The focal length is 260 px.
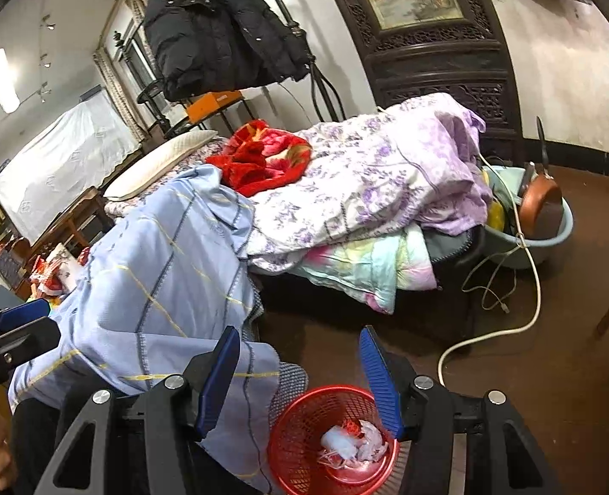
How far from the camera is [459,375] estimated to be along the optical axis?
0.446 metres

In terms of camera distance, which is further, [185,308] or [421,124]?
[185,308]

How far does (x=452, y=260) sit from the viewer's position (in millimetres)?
330

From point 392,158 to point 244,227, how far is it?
1.178 feet

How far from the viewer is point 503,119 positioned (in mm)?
654

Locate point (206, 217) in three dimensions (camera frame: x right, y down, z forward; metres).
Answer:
(-0.218, -0.070, 0.556)

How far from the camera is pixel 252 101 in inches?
60.38

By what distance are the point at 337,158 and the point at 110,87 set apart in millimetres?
3210

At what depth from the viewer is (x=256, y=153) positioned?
81.9 cm

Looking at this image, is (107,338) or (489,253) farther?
(489,253)

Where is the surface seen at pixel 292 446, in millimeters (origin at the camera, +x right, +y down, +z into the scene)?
(-21, 349, 365)

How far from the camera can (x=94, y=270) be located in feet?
0.979

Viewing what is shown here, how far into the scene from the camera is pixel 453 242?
1.077 ft

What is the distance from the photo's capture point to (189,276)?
41.5 centimetres

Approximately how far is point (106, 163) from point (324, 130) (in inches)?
120.99

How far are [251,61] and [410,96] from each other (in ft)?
2.131

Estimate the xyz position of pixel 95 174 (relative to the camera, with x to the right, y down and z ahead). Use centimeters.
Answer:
(-258.1, -96.1, 239.9)

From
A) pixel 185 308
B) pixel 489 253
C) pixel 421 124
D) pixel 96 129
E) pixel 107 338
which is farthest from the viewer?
pixel 96 129

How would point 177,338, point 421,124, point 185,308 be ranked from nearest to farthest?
point 177,338, point 421,124, point 185,308

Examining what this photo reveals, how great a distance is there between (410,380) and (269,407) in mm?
358

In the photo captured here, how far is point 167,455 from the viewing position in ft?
0.137

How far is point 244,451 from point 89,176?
3511 millimetres

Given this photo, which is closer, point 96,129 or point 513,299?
point 513,299
